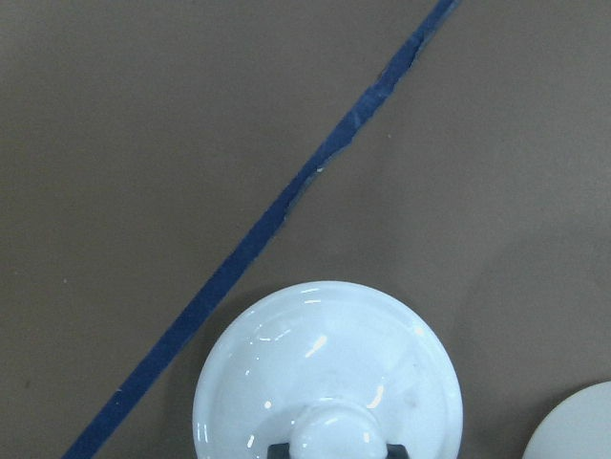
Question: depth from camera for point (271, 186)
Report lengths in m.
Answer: About 0.188 metres.

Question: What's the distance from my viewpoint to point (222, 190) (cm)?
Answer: 18.8 centimetres from the camera.

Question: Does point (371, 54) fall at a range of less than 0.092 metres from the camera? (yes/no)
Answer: no

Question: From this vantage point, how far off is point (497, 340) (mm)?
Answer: 191 millimetres from the camera.

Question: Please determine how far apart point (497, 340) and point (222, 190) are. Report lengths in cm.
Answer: About 13.4 centimetres, straight-line.

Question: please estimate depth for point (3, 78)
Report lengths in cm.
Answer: About 18.6 centimetres from the camera.

